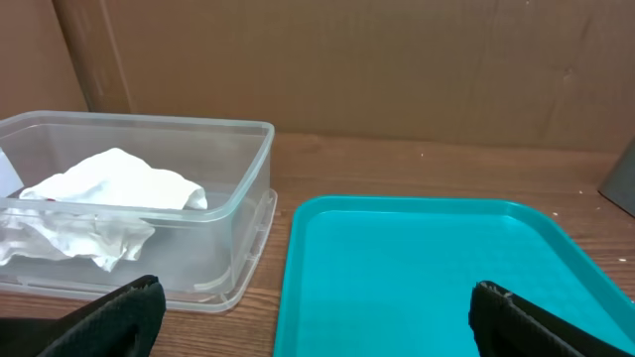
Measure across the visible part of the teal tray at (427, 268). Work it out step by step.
Actual span ≈ 29.9 cm
Edge pixels: (284, 276), (607, 276)
Apparent span = 607 - 284 = 323 px
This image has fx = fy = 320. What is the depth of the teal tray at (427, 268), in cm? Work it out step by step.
Depth = focal length × actual span / apparent span = 320 × 29.9 / 323 = 29.6 cm
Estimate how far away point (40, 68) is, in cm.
54.3
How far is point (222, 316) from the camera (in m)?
0.27
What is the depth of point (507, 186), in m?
0.47
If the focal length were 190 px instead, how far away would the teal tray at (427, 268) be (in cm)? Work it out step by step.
Depth = focal length × actual span / apparent span = 190 × 29.9 / 323 = 17.6 cm
